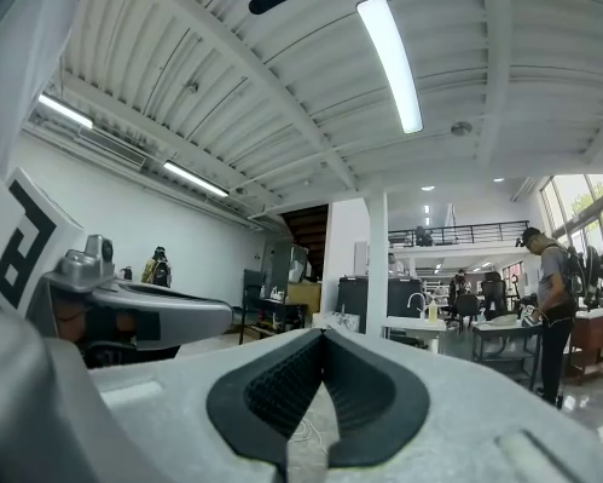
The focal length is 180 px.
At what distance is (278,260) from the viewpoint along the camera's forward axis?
3.64 m

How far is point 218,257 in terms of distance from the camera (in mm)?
4227

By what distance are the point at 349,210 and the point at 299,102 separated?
98.42 inches

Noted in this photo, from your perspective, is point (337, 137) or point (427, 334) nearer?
point (427, 334)

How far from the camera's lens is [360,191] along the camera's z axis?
8.721 feet

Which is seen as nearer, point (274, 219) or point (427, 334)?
point (427, 334)

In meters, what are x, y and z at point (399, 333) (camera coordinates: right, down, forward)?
(1.200, 1.167, 1.952)

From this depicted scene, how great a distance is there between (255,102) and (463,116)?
2190 millimetres

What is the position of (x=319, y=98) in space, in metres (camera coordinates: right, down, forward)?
(0.144, -1.409, 1.533)

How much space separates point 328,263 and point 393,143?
1961 millimetres

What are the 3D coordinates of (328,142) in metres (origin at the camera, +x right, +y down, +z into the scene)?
(0.303, -1.215, 2.059)

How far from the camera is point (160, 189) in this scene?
118.27 inches

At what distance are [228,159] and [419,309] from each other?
3.44m

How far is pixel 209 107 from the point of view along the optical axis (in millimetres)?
1735

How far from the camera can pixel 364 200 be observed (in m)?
4.56

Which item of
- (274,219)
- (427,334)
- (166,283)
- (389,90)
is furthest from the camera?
(274,219)

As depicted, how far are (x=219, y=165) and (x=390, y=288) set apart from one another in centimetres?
317.6

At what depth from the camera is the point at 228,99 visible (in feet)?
5.38

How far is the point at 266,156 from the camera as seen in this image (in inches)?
101.28

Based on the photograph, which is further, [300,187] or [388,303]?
[300,187]

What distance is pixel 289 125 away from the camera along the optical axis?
1.94 m

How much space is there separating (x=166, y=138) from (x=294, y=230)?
3085mm

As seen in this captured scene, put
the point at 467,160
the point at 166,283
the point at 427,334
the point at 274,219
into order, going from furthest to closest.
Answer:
the point at 274,219 > the point at 166,283 > the point at 467,160 > the point at 427,334
